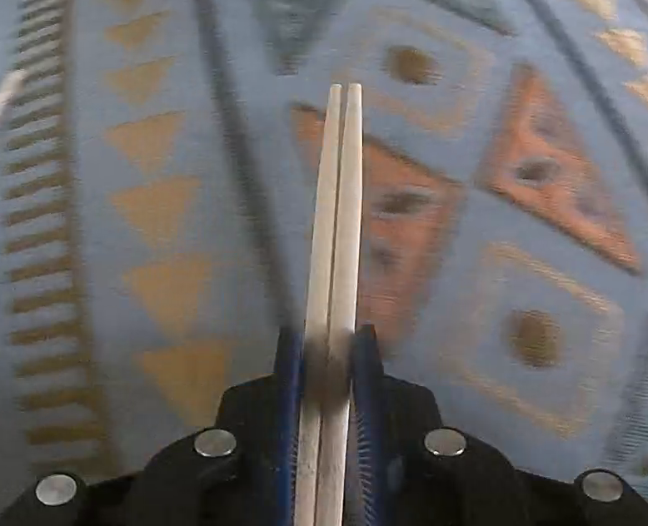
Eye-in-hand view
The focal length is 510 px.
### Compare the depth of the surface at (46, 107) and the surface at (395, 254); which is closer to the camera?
The surface at (395, 254)

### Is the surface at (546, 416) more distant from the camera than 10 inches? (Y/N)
N

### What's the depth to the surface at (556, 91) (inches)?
About 6.6 inches

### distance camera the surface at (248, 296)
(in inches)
About 5.8 inches

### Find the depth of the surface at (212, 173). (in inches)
About 6.3 inches

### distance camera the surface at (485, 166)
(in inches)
About 6.2 inches

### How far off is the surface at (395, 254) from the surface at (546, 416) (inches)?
About 2.6 inches

